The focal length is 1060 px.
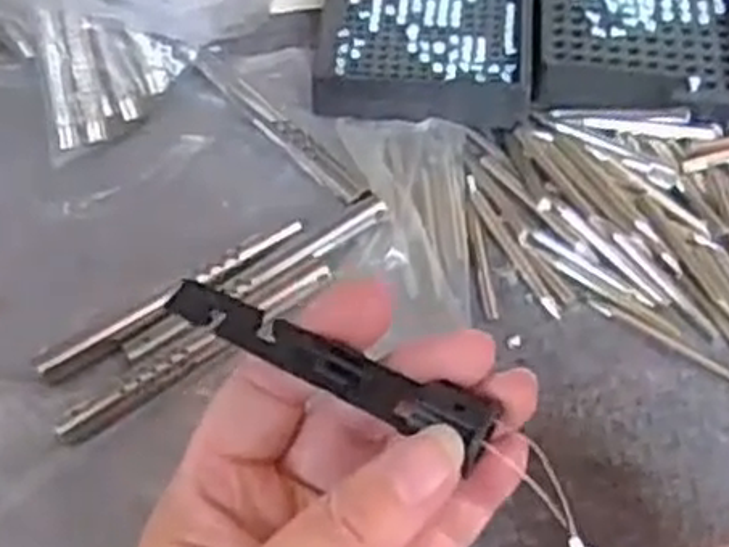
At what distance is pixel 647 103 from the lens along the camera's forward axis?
0.439 metres

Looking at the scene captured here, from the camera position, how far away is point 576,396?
14.72 inches

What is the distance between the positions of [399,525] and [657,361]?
191mm

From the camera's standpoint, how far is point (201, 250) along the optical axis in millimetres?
407

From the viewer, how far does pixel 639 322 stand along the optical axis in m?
0.388

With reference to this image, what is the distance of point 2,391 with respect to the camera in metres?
0.373

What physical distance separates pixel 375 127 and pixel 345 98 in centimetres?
1.8

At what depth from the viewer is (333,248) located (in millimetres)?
401

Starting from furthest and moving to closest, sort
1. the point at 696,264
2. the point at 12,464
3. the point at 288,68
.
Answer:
the point at 288,68 > the point at 696,264 > the point at 12,464

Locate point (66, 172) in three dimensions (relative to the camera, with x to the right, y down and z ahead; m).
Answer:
(-0.123, -0.042, 0.435)

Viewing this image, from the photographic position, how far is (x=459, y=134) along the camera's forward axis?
0.433 m

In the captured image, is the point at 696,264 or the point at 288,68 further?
the point at 288,68

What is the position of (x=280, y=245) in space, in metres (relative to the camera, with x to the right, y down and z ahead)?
(-0.032, -0.011, 0.404)

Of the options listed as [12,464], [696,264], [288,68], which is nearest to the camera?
[12,464]

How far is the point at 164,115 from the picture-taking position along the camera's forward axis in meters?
0.445

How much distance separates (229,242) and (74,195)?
0.072 m

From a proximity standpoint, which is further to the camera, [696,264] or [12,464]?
[696,264]

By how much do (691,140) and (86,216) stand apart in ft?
0.821

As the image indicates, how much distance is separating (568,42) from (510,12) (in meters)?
0.030

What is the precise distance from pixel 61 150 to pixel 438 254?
16.3 centimetres

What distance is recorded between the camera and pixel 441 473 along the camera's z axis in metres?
0.221

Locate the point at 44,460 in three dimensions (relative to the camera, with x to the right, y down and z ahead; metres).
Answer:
(-0.109, 0.064, 0.361)
